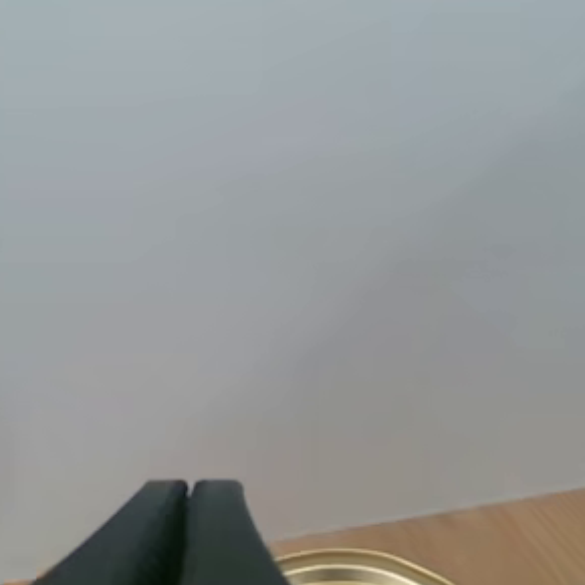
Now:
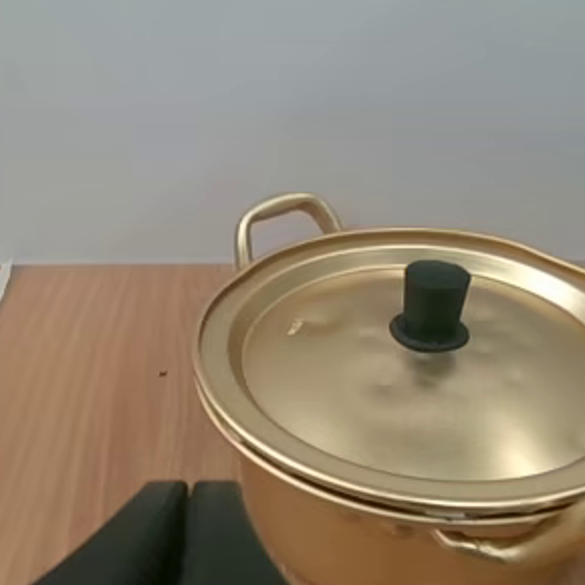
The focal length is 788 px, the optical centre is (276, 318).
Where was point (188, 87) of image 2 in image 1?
[128, 431]
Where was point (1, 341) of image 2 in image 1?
out of view
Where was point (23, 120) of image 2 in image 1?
out of view
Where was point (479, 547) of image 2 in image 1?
out of view
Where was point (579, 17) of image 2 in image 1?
[421, 342]
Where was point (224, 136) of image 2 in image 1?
[161, 461]
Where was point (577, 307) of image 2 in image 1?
out of view
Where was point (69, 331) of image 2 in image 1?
out of view
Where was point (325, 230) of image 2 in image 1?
hidden
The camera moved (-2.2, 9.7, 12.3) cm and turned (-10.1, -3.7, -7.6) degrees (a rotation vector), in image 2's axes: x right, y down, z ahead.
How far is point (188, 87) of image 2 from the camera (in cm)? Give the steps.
In image 1: (128, 431)
Lens distortion: small
With the camera's turn undone = (128, 431) rotated by (10.1, 3.7, 7.6) degrees = (177, 274)
Shift in y = 274 − 87 = 187 px
Pixels from centre = 274 − 318 = -44 px
Depth = (focal length × move down − pixels from centre × move ahead) / shift = (788 × 9.7 − (-44) × 12.3) / 187 = (7643.6 − (-541.2)) / 187 = 8184.8 / 187 = 43.8 cm
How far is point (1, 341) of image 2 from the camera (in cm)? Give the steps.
In image 1: out of view, so can't triangulate
Depth by eye ≈ 41.9 cm
